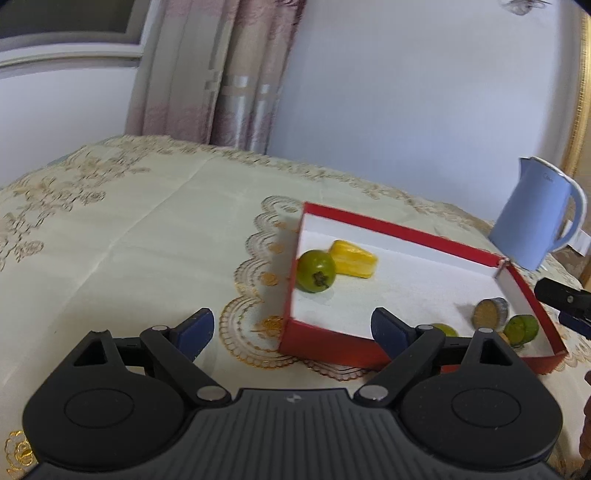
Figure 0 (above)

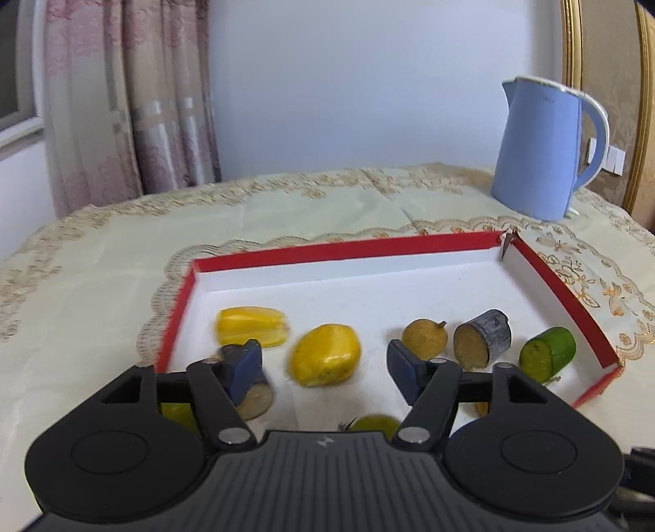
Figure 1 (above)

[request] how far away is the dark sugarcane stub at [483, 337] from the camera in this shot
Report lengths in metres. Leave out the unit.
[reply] 0.173
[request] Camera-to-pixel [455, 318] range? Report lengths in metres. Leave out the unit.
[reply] 0.231
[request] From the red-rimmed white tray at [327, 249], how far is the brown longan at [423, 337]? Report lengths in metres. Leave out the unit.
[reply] 0.116
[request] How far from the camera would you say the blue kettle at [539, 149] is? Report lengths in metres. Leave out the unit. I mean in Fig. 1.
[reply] 0.364
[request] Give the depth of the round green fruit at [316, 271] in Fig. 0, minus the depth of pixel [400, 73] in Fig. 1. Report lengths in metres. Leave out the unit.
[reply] -0.637
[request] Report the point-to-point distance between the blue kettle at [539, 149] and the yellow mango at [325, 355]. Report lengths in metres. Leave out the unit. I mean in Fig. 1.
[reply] 0.452
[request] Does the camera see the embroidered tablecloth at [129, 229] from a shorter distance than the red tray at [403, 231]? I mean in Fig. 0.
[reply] yes
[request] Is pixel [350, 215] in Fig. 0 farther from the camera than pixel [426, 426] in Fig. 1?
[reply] yes
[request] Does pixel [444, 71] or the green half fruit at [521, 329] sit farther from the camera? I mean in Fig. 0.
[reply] pixel [444, 71]
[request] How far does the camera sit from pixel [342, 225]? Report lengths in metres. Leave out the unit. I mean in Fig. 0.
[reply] 0.318
